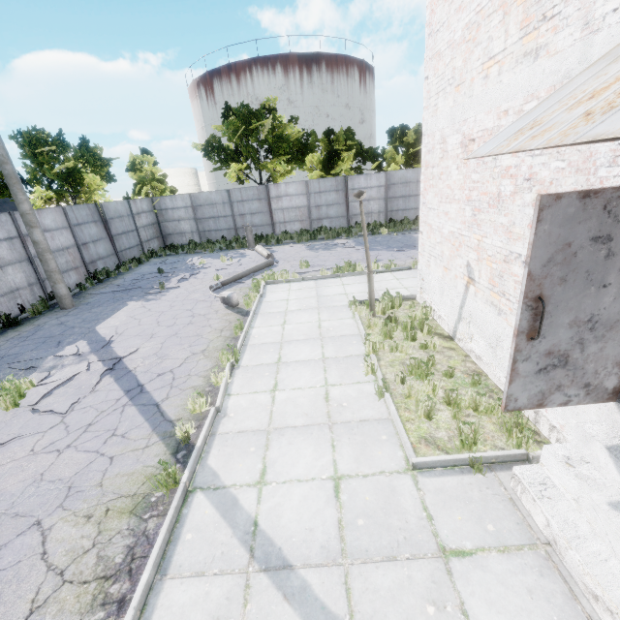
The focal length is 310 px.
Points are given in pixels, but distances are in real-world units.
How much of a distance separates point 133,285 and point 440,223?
13.4 metres

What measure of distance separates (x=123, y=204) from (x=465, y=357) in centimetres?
2121

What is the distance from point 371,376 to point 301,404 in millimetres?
1520

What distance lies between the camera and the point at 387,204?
77.3 ft

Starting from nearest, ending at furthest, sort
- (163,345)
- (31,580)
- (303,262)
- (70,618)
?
(70,618) → (31,580) → (163,345) → (303,262)

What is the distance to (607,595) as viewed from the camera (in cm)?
254

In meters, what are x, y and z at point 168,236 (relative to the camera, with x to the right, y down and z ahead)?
(-11.07, -5.71, 24.19)

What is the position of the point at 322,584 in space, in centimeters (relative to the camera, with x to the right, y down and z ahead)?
(12, 270, 305)

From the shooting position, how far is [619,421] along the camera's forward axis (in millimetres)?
3250

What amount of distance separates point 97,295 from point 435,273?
13667 mm

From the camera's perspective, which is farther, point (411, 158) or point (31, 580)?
point (411, 158)

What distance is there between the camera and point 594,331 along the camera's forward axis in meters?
2.93

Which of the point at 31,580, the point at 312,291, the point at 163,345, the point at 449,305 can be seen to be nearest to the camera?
the point at 31,580

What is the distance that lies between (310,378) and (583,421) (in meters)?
4.14

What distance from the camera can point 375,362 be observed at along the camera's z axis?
628 centimetres

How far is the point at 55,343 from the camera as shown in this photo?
9.19m

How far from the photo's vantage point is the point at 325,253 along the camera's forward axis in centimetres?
1669

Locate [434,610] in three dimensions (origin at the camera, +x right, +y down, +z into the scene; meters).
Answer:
(1.12, 2.70, 2.78)

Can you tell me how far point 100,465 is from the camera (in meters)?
4.72

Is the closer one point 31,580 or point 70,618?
point 70,618

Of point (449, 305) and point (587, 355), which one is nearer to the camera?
point (587, 355)

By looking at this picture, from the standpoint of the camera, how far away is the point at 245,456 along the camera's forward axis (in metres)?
4.59

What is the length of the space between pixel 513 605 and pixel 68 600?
4297mm
